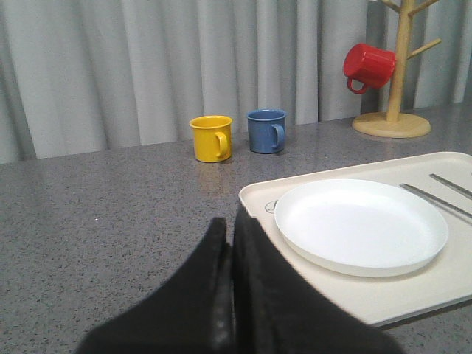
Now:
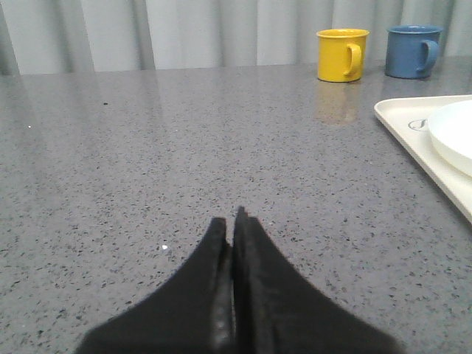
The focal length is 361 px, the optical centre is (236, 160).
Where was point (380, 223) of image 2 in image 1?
hidden
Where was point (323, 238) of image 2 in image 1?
hidden
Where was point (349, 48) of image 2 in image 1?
[217, 136]
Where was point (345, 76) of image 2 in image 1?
[218, 157]
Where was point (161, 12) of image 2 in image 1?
[38, 106]
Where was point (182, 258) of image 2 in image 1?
out of view
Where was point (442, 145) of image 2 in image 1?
[283, 235]
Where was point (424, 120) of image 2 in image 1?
[276, 201]
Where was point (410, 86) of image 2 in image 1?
[268, 163]
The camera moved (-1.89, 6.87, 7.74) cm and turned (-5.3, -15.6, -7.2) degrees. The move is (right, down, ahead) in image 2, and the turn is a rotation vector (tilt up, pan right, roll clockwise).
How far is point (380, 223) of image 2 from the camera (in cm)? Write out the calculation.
Same point in image 1: hidden, so can't triangulate
Estimated depth ≈ 23.4 cm
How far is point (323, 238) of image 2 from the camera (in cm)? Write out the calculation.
Same point in image 1: hidden, so can't triangulate
Estimated depth ≈ 22.4 cm
